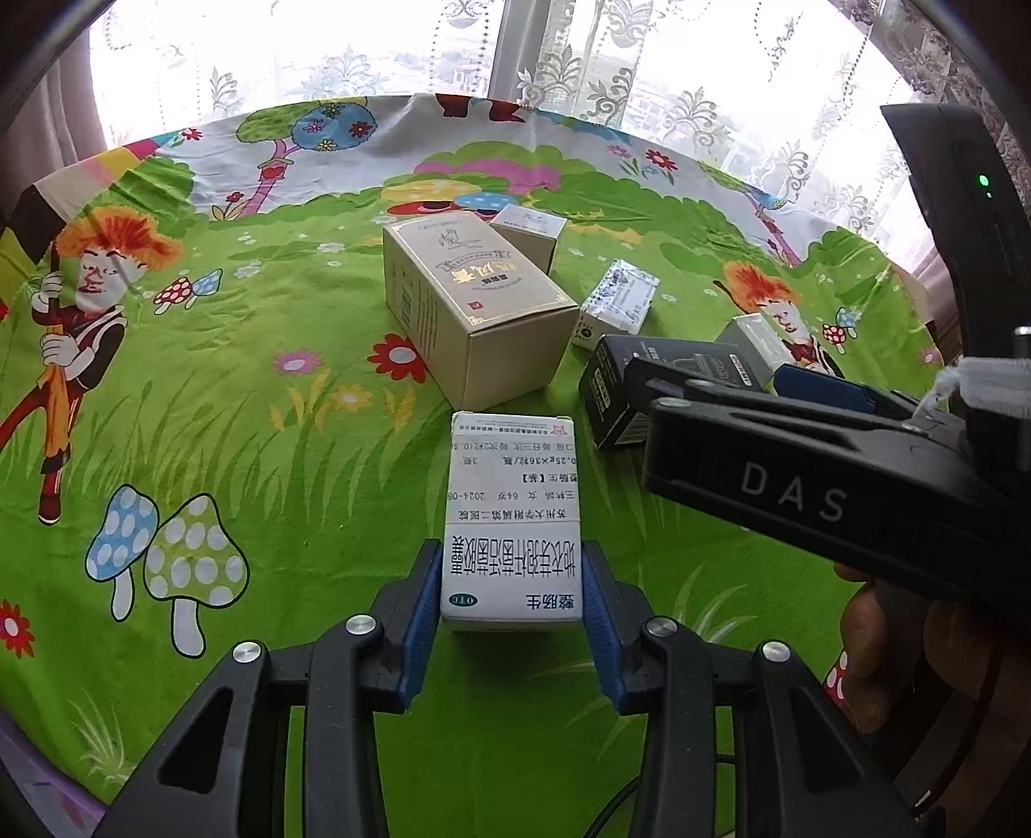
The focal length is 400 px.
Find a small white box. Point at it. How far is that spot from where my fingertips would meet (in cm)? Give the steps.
Where the fingertips would meet: at (507, 549), depth ≈ 13.1 cm
Small white box: at (617, 307), depth ≈ 20.0 cm
Ahead = object depth − fingertip depth = 20.0 − 13.1 = 6.9 cm
Right of the fingertips ≈ 5.9 cm
Down from the fingertips ≈ -11.0 cm
Straight-line distance = √(ahead² + right² + down²) = √(6.9² + 5.9² + (-11.0)²) = 14.3 cm
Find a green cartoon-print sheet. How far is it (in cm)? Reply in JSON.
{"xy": [245, 399], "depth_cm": 16.2}
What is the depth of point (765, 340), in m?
0.203
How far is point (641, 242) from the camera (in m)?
0.302
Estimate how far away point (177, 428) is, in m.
0.147
